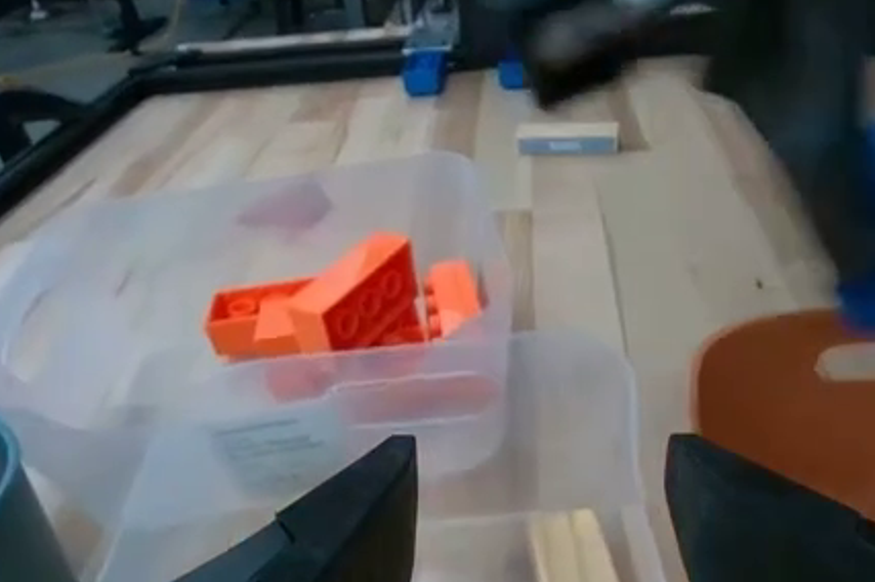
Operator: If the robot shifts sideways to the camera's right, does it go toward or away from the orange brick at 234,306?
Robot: away from
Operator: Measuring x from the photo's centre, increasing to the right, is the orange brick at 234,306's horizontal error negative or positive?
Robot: negative
